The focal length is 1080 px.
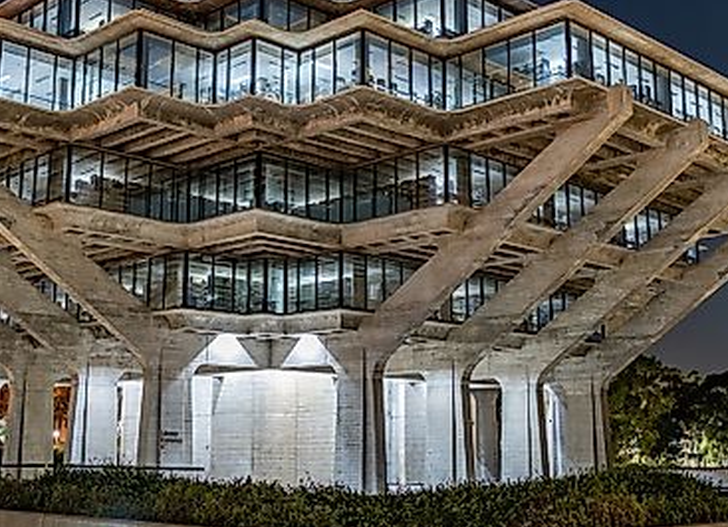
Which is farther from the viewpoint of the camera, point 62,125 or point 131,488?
point 62,125

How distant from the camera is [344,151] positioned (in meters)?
41.4

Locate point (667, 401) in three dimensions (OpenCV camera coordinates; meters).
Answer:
(16.77, 7.64, 62.17)

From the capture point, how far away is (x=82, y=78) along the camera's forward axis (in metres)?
39.9

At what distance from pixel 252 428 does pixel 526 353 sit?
1184 centimetres

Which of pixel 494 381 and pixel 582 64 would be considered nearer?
pixel 582 64

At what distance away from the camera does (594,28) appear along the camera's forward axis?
39868 mm

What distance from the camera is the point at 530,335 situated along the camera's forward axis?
46153mm

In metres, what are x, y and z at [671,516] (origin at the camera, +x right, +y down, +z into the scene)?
(4.04, 3.34, 14.83)

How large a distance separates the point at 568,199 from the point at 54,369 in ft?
74.5

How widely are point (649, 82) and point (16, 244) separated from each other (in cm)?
2418

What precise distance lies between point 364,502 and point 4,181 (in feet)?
105

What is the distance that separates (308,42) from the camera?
133ft

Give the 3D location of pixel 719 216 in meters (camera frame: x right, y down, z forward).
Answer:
(13.95, -1.88, 44.20)

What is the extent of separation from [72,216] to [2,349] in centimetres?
812

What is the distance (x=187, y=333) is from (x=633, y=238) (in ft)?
68.8

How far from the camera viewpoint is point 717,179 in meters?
45.7

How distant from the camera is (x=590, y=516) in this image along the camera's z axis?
13408mm

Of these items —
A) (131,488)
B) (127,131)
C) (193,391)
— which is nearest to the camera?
(131,488)

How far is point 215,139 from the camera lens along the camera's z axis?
39.1 meters

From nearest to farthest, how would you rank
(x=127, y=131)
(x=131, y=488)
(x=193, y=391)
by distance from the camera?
1. (x=131, y=488)
2. (x=127, y=131)
3. (x=193, y=391)

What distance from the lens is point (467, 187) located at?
41.6 metres
